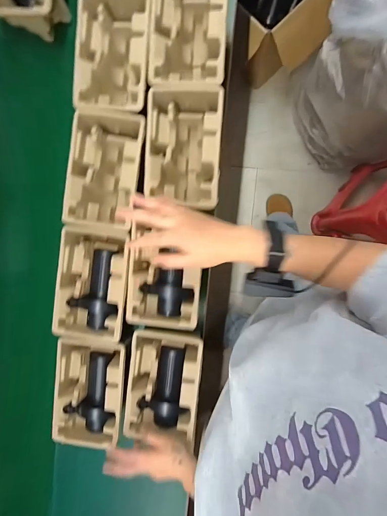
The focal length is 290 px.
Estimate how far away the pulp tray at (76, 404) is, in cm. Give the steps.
Endpoints: (92, 345), (84, 447)
Physical size ≈ 22.8 cm
Apparent size = √((92 - 84)² + (447 - 345)²) = 102 px
Distance = focal length × physical size / apparent size = 290 × 22.8 / 102 = 64.8 cm
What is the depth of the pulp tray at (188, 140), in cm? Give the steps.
Endpoints: (186, 87), (180, 202)
Physical size ≈ 24.7 cm
Apparent size = √((186 - 180)² + (202 - 87)²) = 115 px
Distance = focal length × physical size / apparent size = 290 × 24.7 / 115 = 62.3 cm
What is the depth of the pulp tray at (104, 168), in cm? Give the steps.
Endpoints: (110, 111), (96, 226)
Physical size ≈ 25.2 cm
Apparent size = √((110 - 96)² + (226 - 111)²) = 116 px
Distance = focal length × physical size / apparent size = 290 × 25.2 / 116 = 63.0 cm
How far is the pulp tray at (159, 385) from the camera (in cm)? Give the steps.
Endpoints: (146, 328), (135, 436)
Physical size ≈ 22.8 cm
Apparent size = √((146 - 135)² + (436 - 328)²) = 109 px
Distance = focal length × physical size / apparent size = 290 × 22.8 / 109 = 60.7 cm
